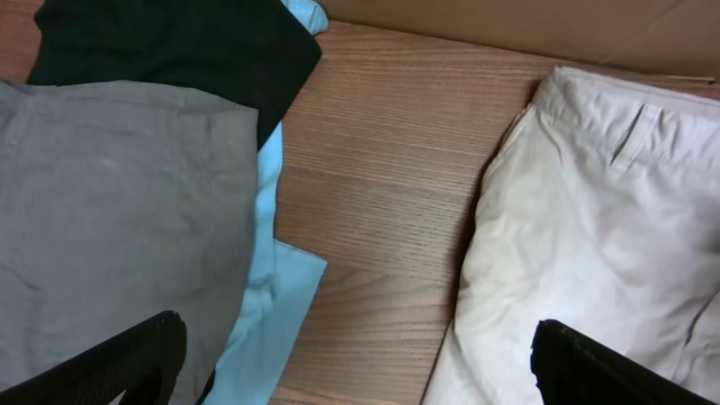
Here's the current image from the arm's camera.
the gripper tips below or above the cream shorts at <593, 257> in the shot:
Below
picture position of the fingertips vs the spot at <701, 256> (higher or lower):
Lower
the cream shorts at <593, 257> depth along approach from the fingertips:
0.226 metres
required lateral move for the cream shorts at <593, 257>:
Right
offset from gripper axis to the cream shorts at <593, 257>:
Right by 0.227 metres / down by 0.131 metres
